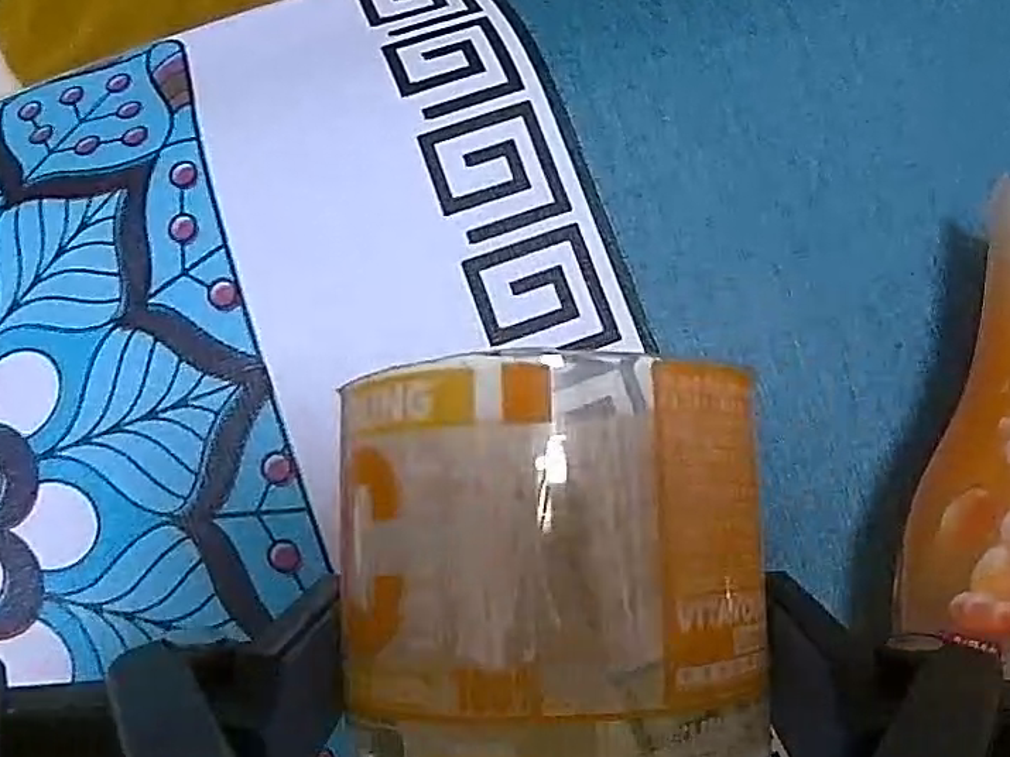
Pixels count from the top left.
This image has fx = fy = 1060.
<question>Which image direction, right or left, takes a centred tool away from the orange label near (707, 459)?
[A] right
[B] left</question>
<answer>B</answer>
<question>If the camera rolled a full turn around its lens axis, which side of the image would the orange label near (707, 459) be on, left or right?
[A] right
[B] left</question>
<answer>A</answer>
